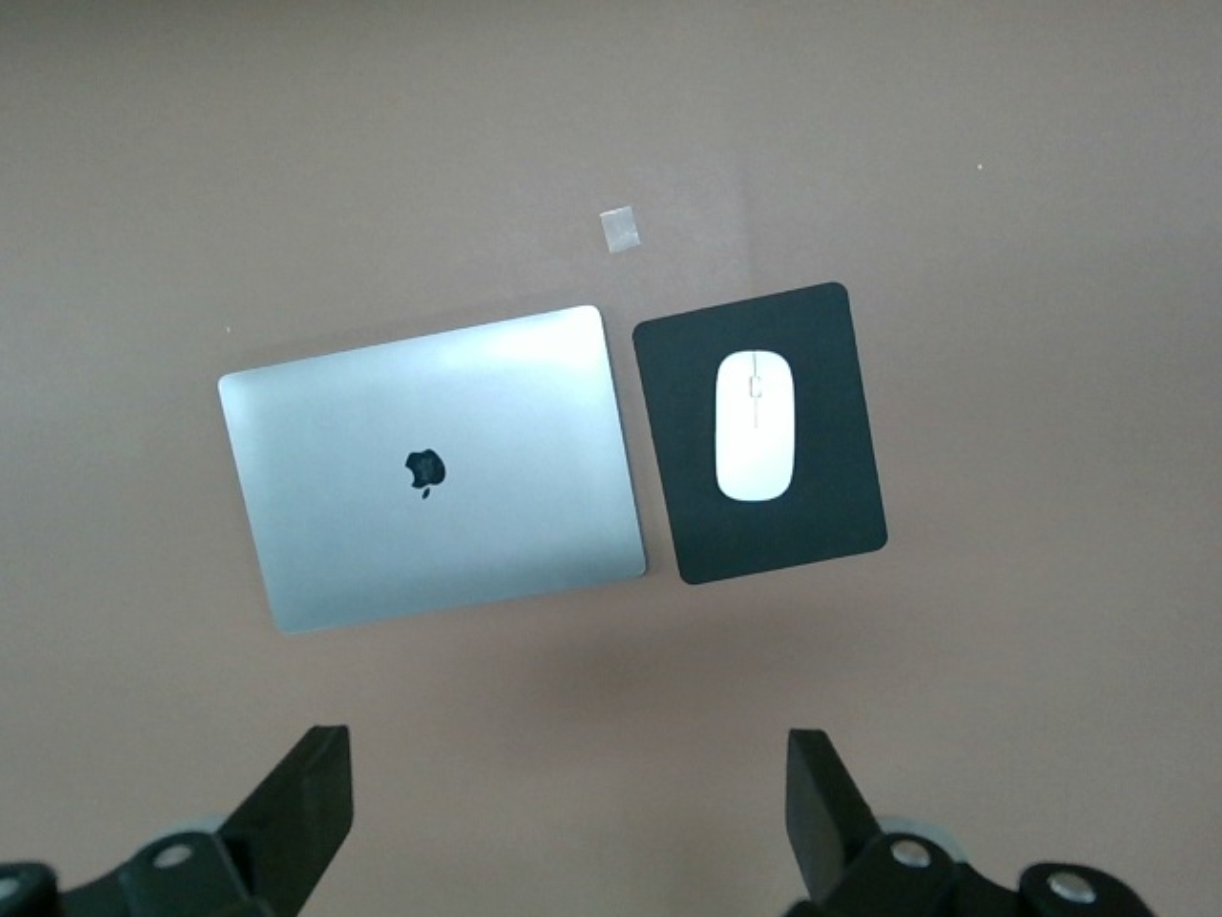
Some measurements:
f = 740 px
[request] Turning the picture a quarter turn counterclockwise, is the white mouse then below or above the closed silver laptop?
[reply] above
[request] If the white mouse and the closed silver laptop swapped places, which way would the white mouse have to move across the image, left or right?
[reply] left
